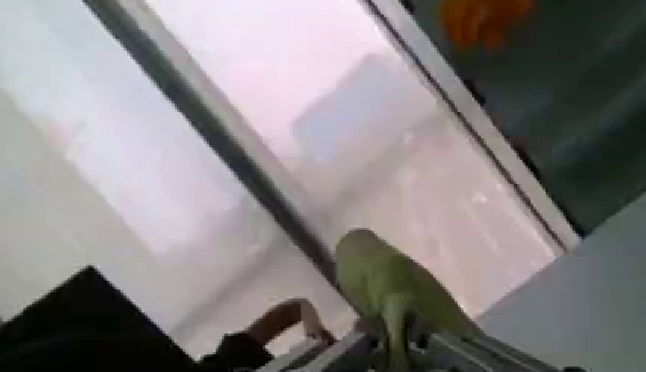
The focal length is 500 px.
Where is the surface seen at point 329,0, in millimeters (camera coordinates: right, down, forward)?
(23, -607, 1660)

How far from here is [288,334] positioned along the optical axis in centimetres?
190.8

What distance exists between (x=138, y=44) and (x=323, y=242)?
0.95 m

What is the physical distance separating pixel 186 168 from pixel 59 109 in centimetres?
49.7

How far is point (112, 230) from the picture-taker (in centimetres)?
197.1

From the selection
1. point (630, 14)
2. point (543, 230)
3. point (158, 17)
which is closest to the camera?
point (630, 14)

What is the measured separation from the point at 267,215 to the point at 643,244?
4.852 ft

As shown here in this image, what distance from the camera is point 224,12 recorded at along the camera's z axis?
1.73m

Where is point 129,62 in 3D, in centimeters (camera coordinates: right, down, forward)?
(-67.4, -43.0, 181.9)

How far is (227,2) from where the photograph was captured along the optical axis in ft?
5.63

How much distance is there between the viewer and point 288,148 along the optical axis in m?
1.80

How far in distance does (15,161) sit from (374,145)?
52.62 inches

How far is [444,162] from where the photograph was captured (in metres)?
1.72

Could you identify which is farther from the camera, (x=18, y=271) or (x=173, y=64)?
(x=18, y=271)

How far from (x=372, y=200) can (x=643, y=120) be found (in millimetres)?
891

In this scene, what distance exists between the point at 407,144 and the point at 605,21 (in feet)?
2.30

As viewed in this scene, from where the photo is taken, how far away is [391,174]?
1.76m

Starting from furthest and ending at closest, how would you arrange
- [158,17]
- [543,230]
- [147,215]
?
[147,215]
[158,17]
[543,230]

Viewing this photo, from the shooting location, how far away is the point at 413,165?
1.74 meters

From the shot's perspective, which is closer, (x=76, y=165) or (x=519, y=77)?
(x=519, y=77)

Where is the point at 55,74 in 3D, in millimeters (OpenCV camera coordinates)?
(-945, -393, 1857)

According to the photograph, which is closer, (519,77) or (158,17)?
(519,77)

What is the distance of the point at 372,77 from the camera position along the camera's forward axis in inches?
66.61
